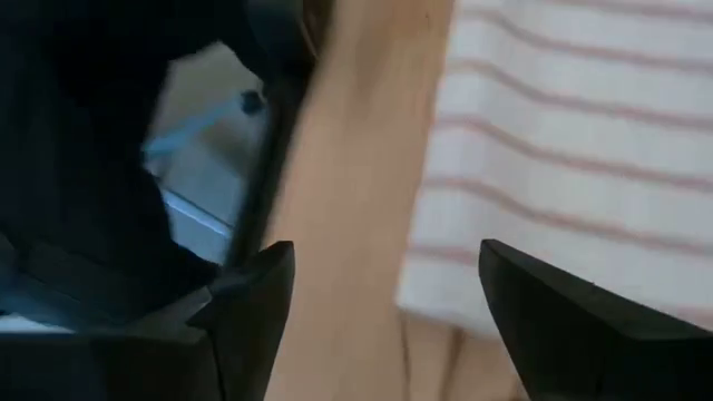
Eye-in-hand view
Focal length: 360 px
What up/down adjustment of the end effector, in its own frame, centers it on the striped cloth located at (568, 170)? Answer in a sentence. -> Offset is 0.2 inches up.
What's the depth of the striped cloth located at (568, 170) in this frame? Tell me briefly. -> Estimated at 7.2 inches.
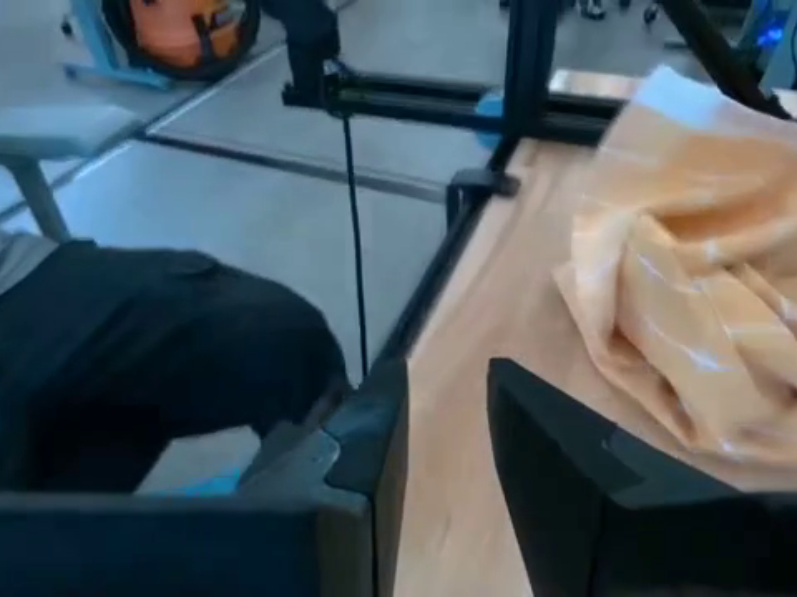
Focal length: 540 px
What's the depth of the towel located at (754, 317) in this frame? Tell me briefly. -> Estimated at 9.6 inches.
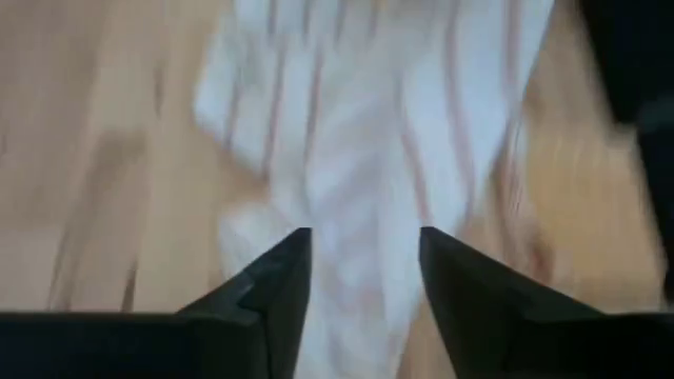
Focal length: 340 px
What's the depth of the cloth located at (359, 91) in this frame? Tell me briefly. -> Estimated at 13.0 inches.
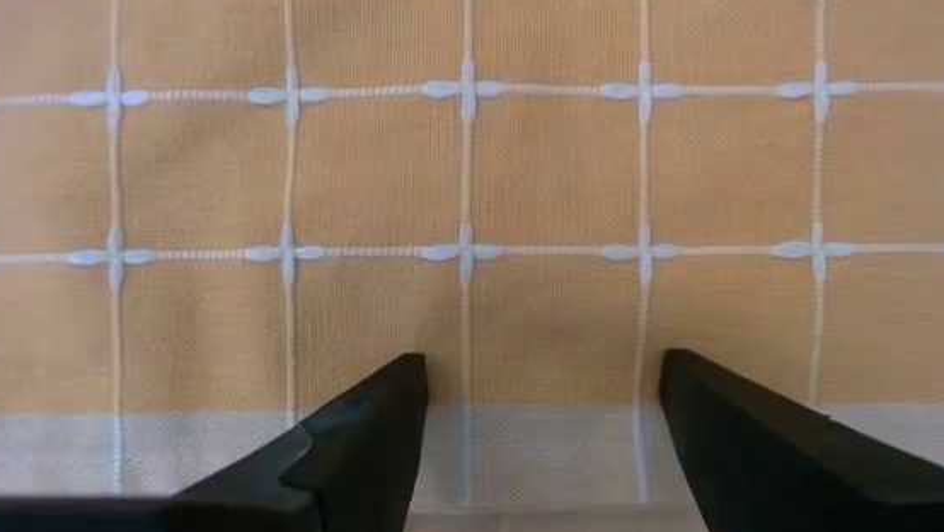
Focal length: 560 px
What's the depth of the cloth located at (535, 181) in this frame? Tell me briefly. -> Estimated at 4.1 inches.
